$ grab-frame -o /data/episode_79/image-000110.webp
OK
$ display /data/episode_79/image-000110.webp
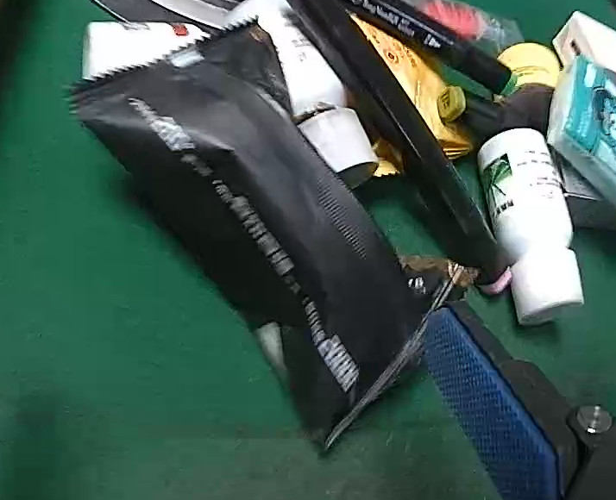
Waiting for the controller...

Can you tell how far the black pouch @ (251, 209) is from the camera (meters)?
The depth is 0.145m.
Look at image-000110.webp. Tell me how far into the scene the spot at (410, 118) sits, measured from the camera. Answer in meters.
Estimated at 0.191m.
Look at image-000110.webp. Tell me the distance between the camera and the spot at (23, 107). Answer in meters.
Its depth is about 0.166m.
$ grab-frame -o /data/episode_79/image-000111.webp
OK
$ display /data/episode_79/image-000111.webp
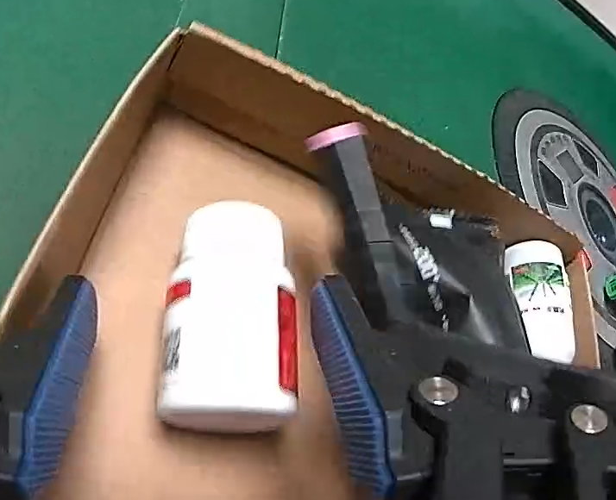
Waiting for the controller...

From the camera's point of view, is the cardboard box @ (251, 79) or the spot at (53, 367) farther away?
The cardboard box @ (251, 79) is further away.
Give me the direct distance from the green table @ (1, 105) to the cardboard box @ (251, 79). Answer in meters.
Close to 0.085m.
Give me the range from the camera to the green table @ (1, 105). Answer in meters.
That's 0.148m.
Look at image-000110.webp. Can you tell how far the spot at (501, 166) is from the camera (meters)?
0.217m, roughly.
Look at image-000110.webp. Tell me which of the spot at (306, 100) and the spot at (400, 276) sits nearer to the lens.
The spot at (400, 276) is closer to the camera.
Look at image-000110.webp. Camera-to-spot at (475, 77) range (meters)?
0.227m from the camera.
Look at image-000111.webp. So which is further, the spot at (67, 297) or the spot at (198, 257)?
The spot at (198, 257), I'd say.
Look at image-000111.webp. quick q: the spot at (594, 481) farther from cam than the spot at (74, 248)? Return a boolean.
false
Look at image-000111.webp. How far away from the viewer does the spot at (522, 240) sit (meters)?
That's 0.218m.
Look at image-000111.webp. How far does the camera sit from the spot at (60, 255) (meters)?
Maybe 0.116m.
